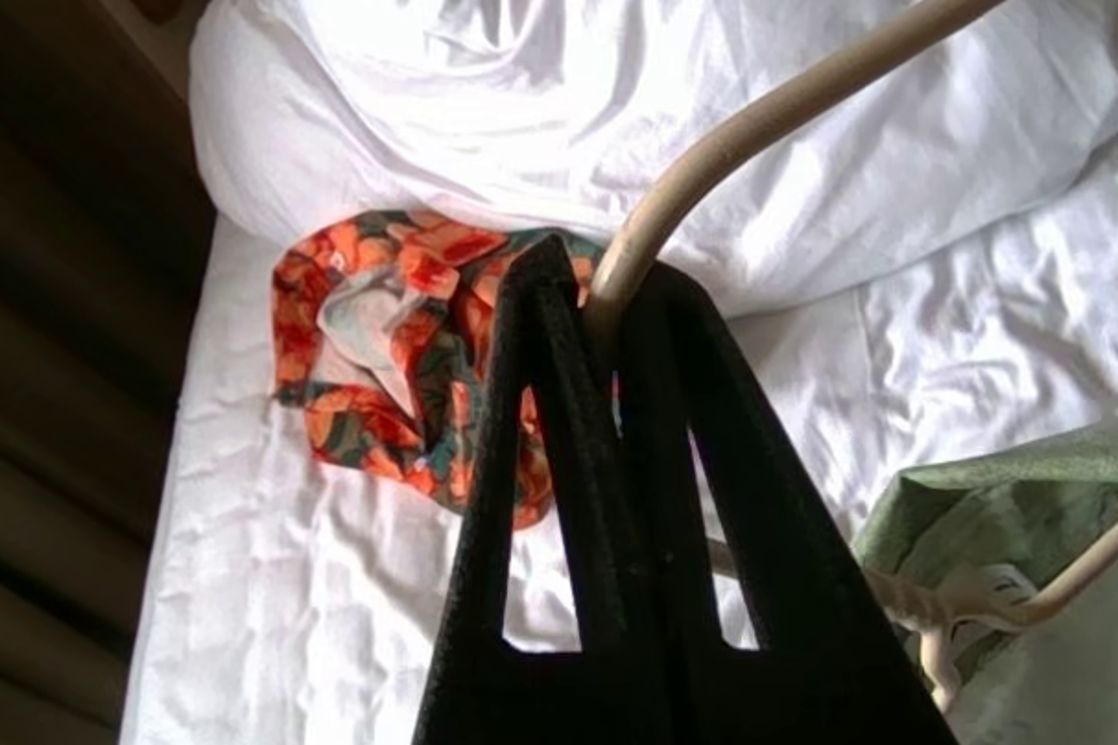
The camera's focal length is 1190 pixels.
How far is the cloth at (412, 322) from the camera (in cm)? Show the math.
Actual size ~ 22.9 cm
Opposite edges: (357, 467), (452, 221)
Apparent size = sqrt((452 - 357)**2 + (467 - 221)**2) = 264 px
Depth = focal length * actual size / apparent size = 1190 * 22.9 / 264 = 103.2 cm
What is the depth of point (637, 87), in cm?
86.5
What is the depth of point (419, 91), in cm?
96.1
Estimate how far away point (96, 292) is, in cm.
193.1
